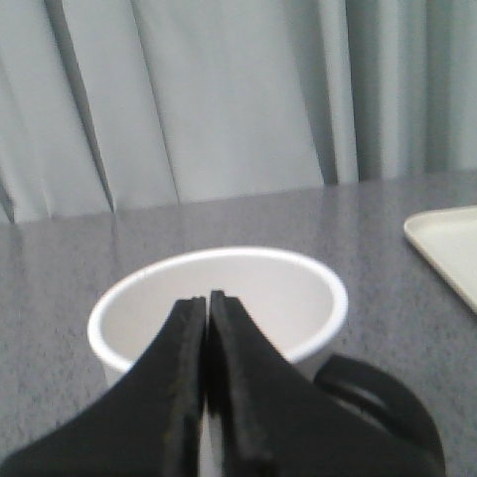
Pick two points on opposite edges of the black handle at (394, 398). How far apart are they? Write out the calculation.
True size ≈ 1.3 cm
Endpoints: (379, 421), (403, 385)
Size in pixels = √((403 − 379)² + (421 − 385)²) = 43 px
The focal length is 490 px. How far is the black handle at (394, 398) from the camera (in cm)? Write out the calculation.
Distance from the camera = focal length × true size ÷ size in pixels = 490 × 1.3 ÷ 43 = 14.8 cm
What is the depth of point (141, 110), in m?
0.60
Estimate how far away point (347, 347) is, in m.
0.29
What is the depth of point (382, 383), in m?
0.15
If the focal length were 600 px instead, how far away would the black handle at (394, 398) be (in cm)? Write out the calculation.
Distance from the camera = focal length × true size ÷ size in pixels = 600 × 1.3 ÷ 43 = 18.1 cm
